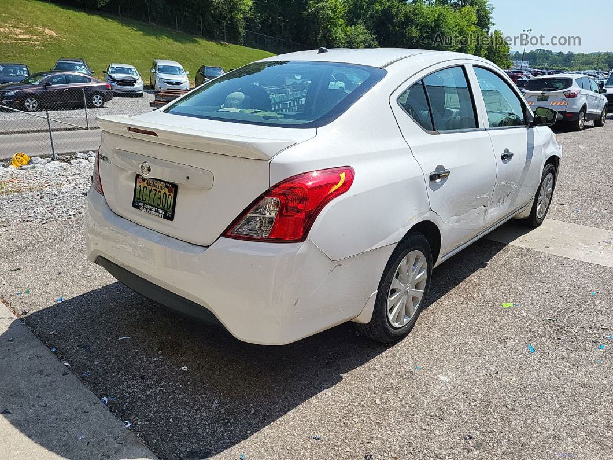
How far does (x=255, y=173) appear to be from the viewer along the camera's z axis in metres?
2.44

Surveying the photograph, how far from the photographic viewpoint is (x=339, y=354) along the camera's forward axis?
3256 mm

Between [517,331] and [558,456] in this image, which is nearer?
[558,456]

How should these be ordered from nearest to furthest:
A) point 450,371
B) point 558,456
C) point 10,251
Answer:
point 558,456
point 450,371
point 10,251

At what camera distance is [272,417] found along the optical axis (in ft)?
8.73

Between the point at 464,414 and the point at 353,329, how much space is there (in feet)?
3.37

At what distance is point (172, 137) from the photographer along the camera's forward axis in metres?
2.66

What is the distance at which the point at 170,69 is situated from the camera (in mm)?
27688

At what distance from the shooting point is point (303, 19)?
56344 mm

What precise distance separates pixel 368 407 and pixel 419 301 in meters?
0.96

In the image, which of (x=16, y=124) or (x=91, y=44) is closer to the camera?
(x=16, y=124)

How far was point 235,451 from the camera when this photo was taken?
2410 mm

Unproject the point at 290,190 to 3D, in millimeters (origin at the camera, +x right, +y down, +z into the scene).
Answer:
(-77, -184, 2424)

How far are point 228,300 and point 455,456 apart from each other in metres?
1.29

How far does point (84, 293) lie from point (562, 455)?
10.9ft

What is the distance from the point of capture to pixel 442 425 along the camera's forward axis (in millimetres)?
2619

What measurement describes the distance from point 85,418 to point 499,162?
3.37 m

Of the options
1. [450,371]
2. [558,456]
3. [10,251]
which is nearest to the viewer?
[558,456]

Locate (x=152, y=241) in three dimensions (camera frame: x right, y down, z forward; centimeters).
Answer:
(-82, 6, 276)

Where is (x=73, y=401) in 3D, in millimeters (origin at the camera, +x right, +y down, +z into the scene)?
(-1219, 896, 2713)

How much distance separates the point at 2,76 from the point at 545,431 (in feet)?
82.5

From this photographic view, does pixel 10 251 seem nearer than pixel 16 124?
Yes

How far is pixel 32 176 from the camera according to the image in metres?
8.05
